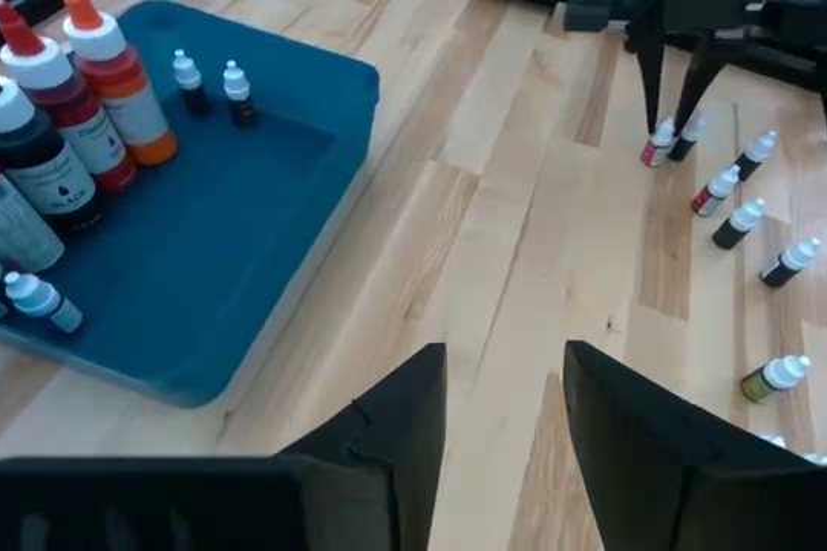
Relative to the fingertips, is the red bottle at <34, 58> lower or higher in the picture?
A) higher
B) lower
A)

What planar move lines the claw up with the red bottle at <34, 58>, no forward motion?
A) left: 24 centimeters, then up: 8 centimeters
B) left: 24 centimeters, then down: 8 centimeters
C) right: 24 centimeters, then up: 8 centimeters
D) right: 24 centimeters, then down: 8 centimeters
A)

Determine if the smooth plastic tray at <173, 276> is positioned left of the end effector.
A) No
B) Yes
B)

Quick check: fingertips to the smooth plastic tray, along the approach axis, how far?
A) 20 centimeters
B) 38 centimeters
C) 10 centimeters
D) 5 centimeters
A)

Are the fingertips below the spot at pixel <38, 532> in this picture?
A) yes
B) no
B)

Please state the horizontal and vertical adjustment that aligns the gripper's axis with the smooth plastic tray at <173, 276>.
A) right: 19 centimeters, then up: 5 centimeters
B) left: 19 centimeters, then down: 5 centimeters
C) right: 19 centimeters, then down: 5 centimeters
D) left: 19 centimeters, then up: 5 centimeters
B)

